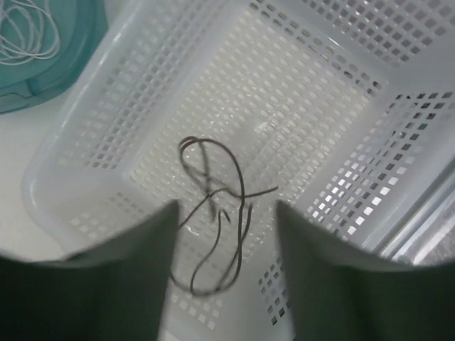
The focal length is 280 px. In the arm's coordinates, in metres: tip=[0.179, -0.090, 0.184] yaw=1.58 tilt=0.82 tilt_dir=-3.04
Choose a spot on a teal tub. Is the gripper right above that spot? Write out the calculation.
Teal tub: at (71, 71)
Spot straight below the gripper: (242, 180)
Offset right in the image ≈ -0.156 m
Offset up in the image ≈ 0.106 m
Image right, in the arm's axes = (cos(yaw), sin(yaw)) = (cos(1.58), sin(1.58)) = (-0.009, 1.000)
Image up, in the arm's axes = (-sin(yaw), cos(yaw)) = (-1.000, -0.009)
Move = offset right * image right + offset up * image up = -0.156 * (-0.009, 1.000) + 0.106 * (-1.000, -0.009) = (-0.105, -0.157) m
Goal = tip + move = (0.179, -0.090) + (-0.105, -0.157) = (0.074, -0.247) m
Distance to move = sqrt((-0.105)^2 + (-0.157)^2) = 0.189 m
Lined up (within 0.02 m)? 0.189 >= 0.02, so no
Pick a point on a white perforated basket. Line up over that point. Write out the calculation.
White perforated basket: at (319, 106)
Spot straight below the gripper: (242, 180)
Offset right in the image ≈ 0.084 m
Offset up in the image ≈ 0.081 m
Image right, in the arm's axes = (cos(yaw), sin(yaw)) = (cos(1.58), sin(1.58)) = (-0.009, 1.000)
Image up, in the arm's axes = (-sin(yaw), cos(yaw)) = (-1.000, -0.009)
Move = offset right * image right + offset up * image up = 0.084 * (-0.009, 1.000) + 0.081 * (-1.000, -0.009) = (-0.082, 0.083) m
Goal = tip + move = (0.179, -0.090) + (-0.082, 0.083) = (0.097, -0.007) m
Distance to move = sqrt((-0.082)^2 + 0.083^2) = 0.117 m
Lined up before moving (within 0.02 m)? 0.117 >= 0.02, so no
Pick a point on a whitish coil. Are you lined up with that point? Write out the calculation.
Whitish coil: at (28, 32)
Spot straight below the gripper: (242, 180)
Offset right in the image ≈ -0.252 m
Offset up in the image ≈ 0.174 m
Image right, in the arm's axes = (cos(yaw), sin(yaw)) = (cos(1.58), sin(1.58)) = (-0.009, 1.000)
Image up, in the arm's axes = (-sin(yaw), cos(yaw)) = (-1.000, -0.009)
Move = offset right * image right + offset up * image up = -0.252 * (-0.009, 1.000) + 0.174 * (-1.000, -0.009) = (-0.172, -0.254) m
Goal = tip + move = (0.179, -0.090) + (-0.172, -0.254) = (0.007, -0.344) m
Distance to move = sqrt((-0.172)^2 + (-0.254)^2) = 0.307 m
Lined up (within 0.02 m)? 0.307 >= 0.02, so no
